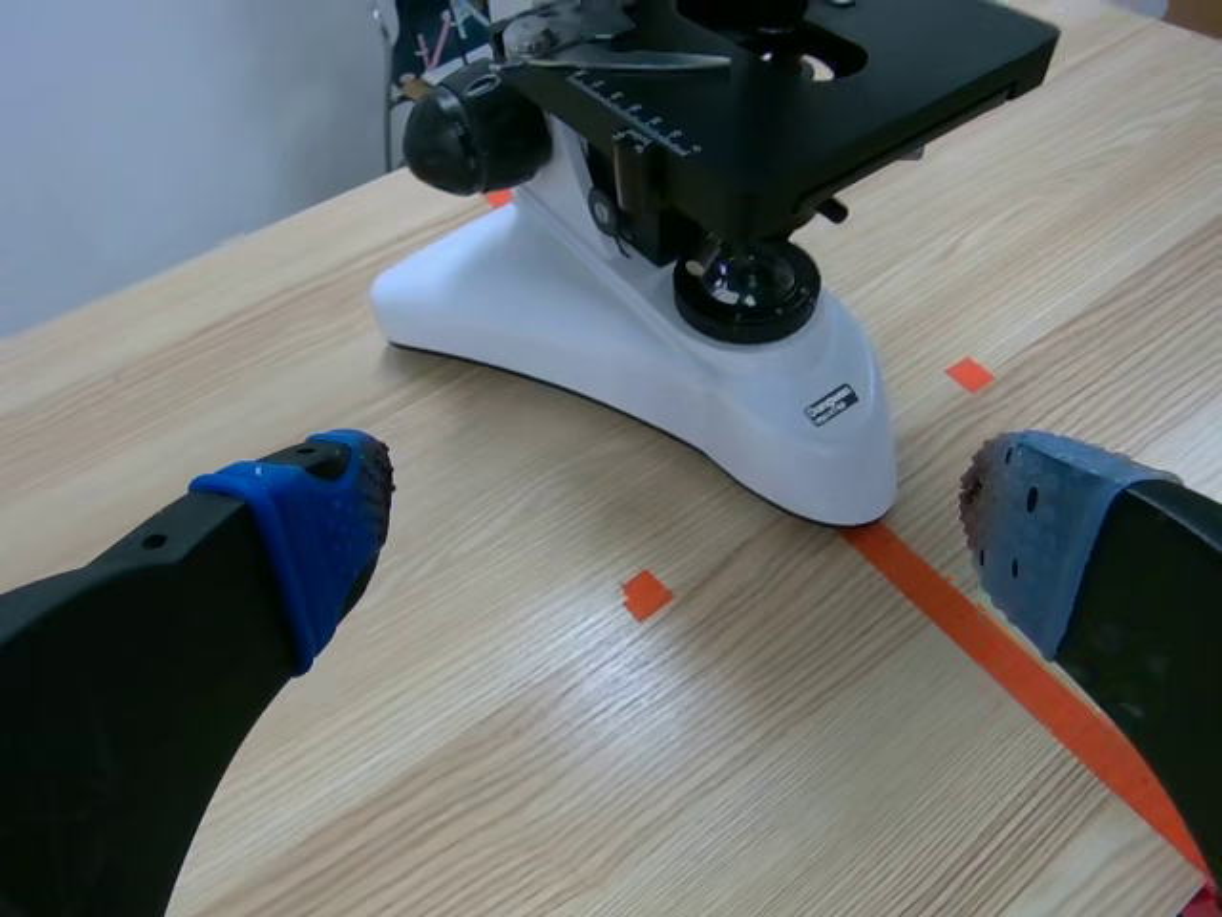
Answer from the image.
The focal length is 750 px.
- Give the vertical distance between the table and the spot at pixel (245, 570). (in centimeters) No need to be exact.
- Around 23 cm.
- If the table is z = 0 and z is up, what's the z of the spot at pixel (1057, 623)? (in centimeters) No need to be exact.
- Around 21 cm.
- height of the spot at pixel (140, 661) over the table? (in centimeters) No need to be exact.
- Around 24 cm.
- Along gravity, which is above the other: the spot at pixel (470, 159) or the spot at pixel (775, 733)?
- The spot at pixel (470, 159).
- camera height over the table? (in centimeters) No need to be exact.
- Around 30 cm.
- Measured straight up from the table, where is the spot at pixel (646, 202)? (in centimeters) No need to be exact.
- Around 17 cm.
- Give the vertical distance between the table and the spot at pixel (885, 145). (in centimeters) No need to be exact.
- Around 18 cm.
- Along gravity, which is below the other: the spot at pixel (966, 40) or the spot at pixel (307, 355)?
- The spot at pixel (307, 355).
